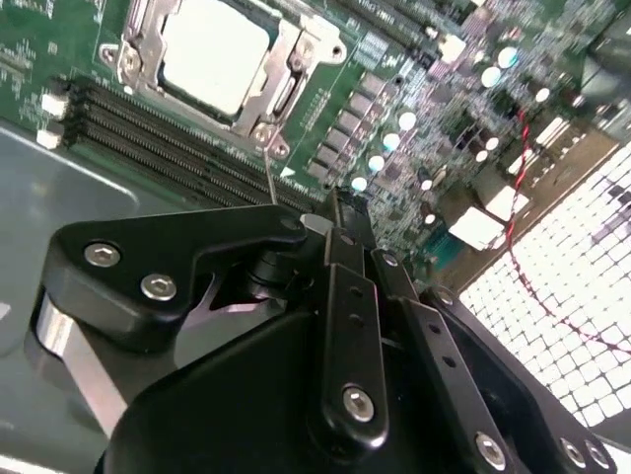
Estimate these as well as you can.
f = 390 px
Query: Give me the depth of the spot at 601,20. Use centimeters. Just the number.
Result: 16.4
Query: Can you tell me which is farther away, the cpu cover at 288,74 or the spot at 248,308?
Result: cpu cover at 288,74
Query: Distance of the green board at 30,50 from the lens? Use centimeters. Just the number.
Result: 18.8
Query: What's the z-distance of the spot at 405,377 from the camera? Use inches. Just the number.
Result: 3.4
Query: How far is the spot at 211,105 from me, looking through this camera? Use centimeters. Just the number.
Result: 19.1
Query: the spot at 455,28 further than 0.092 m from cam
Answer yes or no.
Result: Yes
